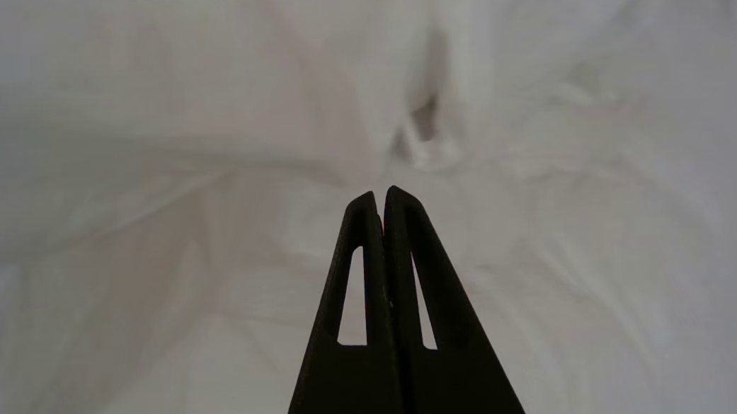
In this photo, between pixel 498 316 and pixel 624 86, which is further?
pixel 624 86

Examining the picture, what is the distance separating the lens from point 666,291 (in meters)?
0.462

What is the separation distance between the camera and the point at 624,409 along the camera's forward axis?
0.385 m

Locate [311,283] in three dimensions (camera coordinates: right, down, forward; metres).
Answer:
(-0.037, 0.048, 0.288)

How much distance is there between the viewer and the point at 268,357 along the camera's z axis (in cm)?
26.1

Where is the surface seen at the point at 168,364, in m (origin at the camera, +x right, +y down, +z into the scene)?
(-0.105, 0.082, 0.230)

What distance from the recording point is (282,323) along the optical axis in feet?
0.889

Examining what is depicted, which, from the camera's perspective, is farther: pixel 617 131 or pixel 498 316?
pixel 617 131

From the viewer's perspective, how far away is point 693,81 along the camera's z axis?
664mm

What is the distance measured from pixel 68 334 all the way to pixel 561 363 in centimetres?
33.5

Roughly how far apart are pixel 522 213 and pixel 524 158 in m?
0.061

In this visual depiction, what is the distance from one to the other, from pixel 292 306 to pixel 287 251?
3.4 centimetres

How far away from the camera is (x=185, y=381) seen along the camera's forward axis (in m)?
0.234

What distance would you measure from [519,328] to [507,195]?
118mm

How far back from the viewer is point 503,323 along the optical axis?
0.345 meters

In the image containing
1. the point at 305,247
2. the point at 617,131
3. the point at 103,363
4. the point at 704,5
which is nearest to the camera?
the point at 103,363

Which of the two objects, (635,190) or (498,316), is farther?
(635,190)

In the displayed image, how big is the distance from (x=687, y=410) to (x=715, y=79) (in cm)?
50.3

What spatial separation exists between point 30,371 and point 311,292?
15.4 cm

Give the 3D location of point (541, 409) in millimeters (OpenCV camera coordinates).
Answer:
(128, 151, 342)

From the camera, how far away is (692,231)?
52.3 cm

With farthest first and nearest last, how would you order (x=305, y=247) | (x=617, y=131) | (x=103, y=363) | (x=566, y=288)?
(x=617, y=131)
(x=566, y=288)
(x=305, y=247)
(x=103, y=363)

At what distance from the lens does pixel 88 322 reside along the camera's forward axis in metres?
0.181
